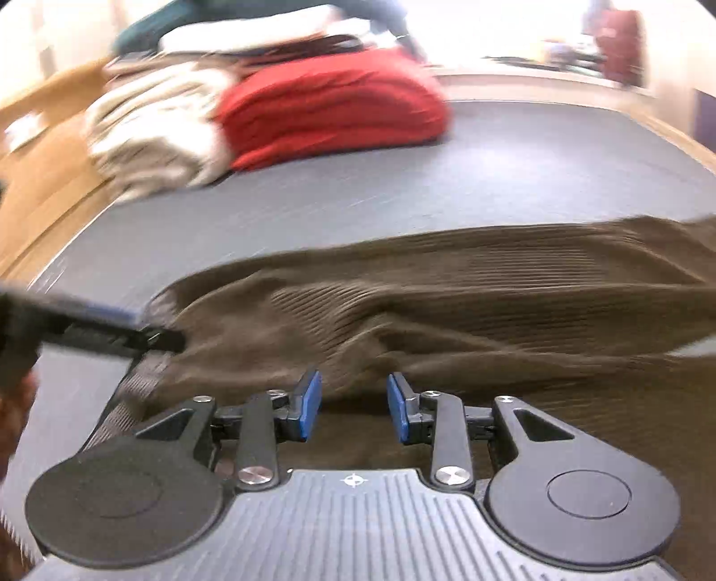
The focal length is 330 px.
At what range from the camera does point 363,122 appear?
766 mm

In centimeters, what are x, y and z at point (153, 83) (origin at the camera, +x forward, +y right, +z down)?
(77.4, -67.9, -75.1)

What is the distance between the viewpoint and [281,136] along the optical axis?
834 mm

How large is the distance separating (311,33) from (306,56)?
8.5 centimetres

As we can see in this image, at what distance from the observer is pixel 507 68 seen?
102.8 centimetres

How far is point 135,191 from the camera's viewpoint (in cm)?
97.6

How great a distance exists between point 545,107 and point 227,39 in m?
1.179

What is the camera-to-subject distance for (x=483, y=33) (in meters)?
1.048

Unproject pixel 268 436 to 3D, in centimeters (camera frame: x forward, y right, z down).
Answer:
(7.5, -2.1, 3.1)

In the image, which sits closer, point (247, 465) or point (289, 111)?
point (247, 465)

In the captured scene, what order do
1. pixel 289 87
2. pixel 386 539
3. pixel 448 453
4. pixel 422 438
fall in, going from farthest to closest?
1. pixel 289 87
2. pixel 422 438
3. pixel 448 453
4. pixel 386 539

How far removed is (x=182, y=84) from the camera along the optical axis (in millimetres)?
782

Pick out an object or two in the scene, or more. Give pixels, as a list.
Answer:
- pants (448, 304)
- waistband (134, 385)

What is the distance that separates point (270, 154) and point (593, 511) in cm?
100.4

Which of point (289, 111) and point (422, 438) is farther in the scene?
point (289, 111)

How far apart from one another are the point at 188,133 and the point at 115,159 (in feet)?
1.060

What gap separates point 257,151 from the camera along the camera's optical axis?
873mm

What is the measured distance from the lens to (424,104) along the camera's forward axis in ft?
2.324
